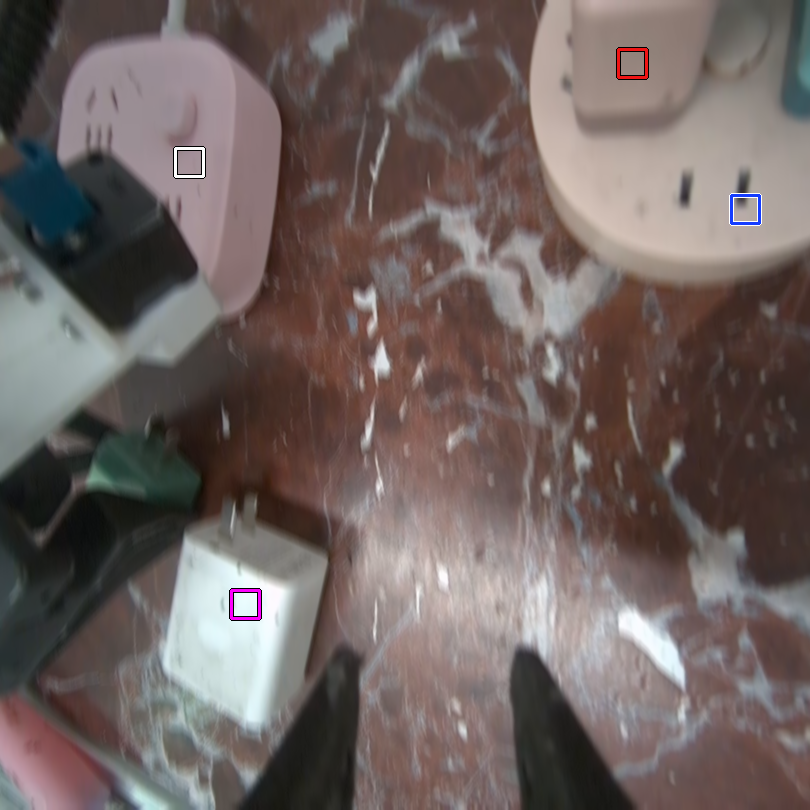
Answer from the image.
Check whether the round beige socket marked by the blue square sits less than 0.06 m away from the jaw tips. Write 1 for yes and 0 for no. 0
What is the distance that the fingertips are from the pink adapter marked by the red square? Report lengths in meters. 0.125 m
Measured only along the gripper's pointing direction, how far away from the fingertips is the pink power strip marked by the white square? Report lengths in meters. 0.133 m
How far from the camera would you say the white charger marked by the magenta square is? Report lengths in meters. 0.172 m
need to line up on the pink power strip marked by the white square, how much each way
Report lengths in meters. left: 0.088 m / up: 0.087 m
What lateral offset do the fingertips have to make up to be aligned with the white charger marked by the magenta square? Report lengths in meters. left: 0.067 m
